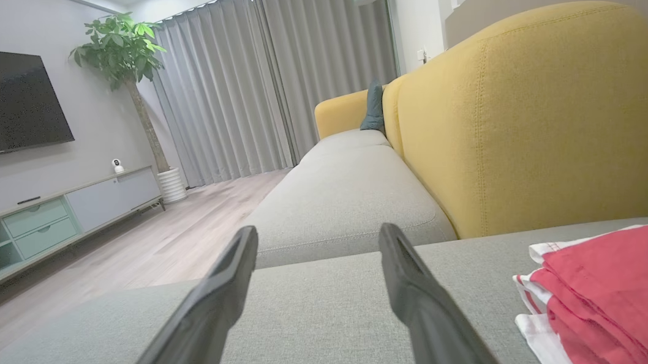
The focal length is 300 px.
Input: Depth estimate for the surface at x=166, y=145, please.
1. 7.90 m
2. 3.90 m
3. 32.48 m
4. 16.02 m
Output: 2
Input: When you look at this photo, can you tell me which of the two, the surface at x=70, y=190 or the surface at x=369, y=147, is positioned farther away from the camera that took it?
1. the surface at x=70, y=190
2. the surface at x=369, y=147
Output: 1
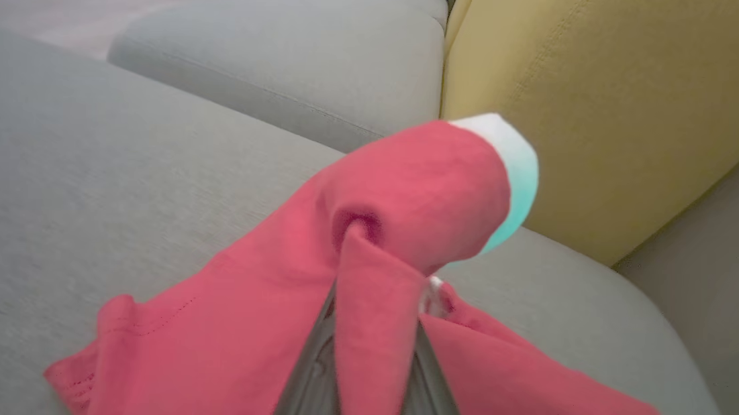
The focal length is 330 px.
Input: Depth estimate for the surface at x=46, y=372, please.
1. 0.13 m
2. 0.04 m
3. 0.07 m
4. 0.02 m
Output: 1
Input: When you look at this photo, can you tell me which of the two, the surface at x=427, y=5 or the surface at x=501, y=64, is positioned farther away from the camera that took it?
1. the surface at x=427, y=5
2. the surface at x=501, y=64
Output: 1
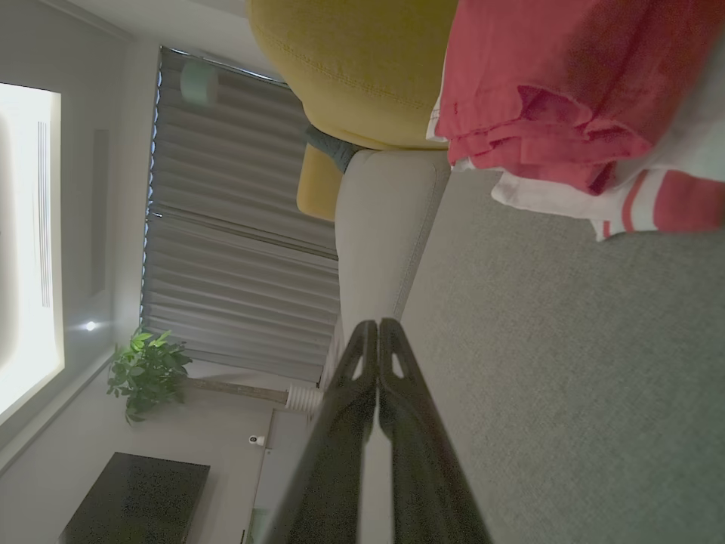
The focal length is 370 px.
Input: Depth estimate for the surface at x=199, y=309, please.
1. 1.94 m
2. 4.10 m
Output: 2
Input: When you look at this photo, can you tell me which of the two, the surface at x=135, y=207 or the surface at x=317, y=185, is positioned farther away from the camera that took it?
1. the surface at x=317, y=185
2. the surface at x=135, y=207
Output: 2
